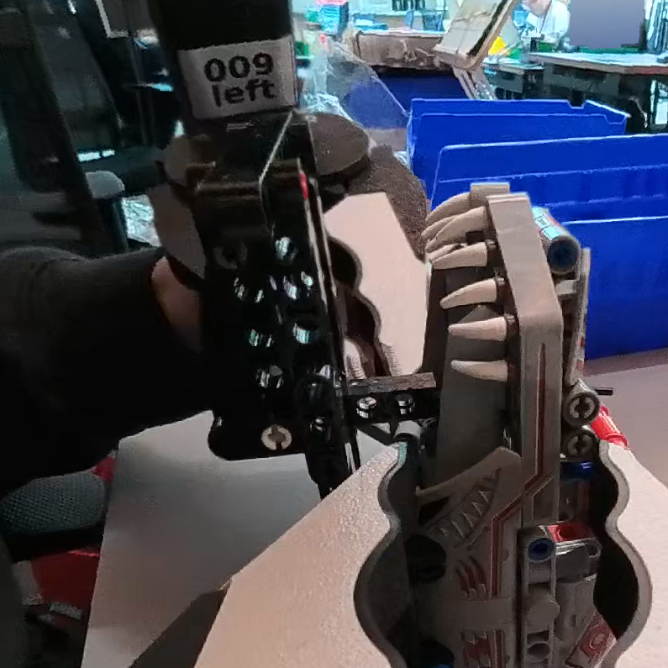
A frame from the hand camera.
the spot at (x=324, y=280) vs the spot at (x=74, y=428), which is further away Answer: The spot at (x=74, y=428)
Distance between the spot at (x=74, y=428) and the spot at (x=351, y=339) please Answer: About 190 mm
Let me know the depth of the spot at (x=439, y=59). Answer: About 1604 mm
